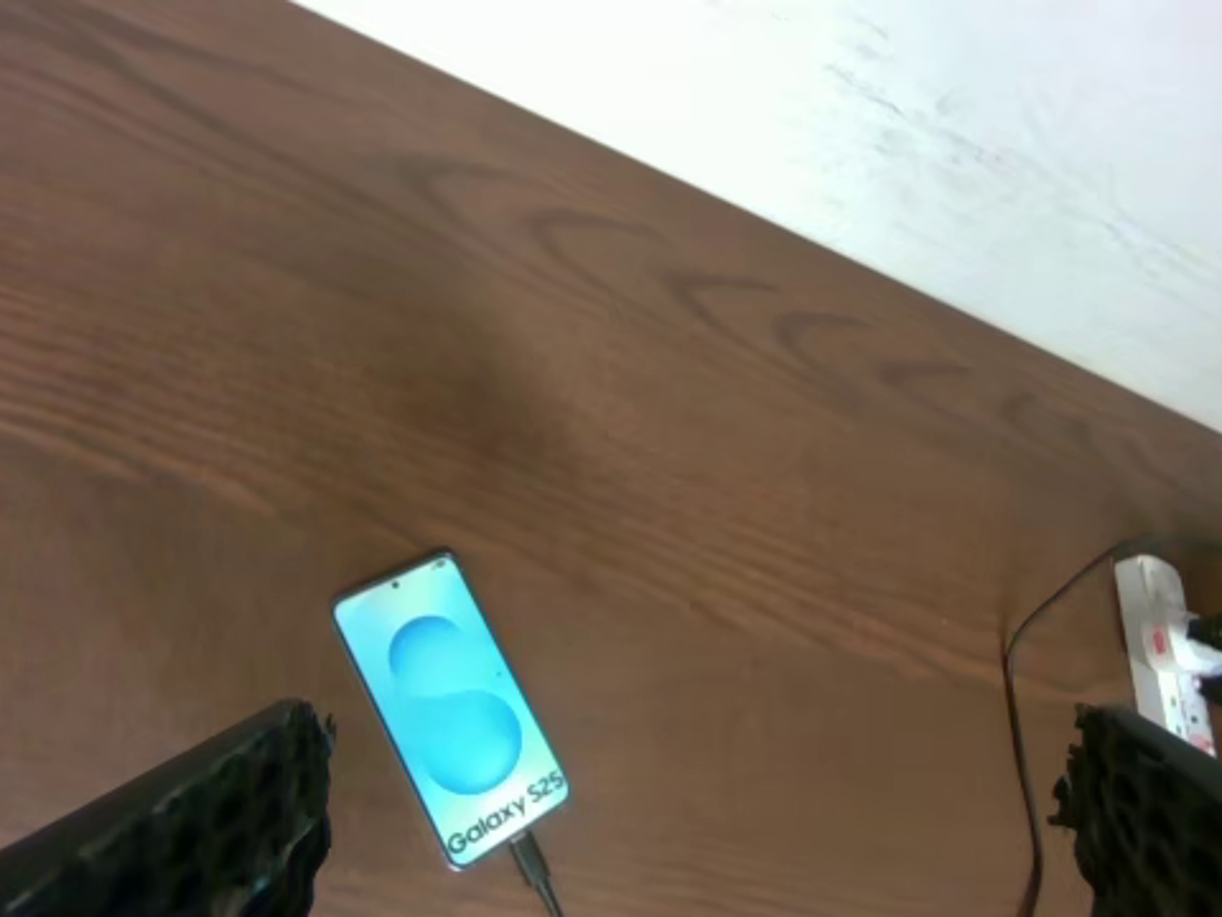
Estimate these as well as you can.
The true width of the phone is 6.6 cm.
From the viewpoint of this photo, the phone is 42.4 cm away.
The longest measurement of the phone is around 14.5 cm.
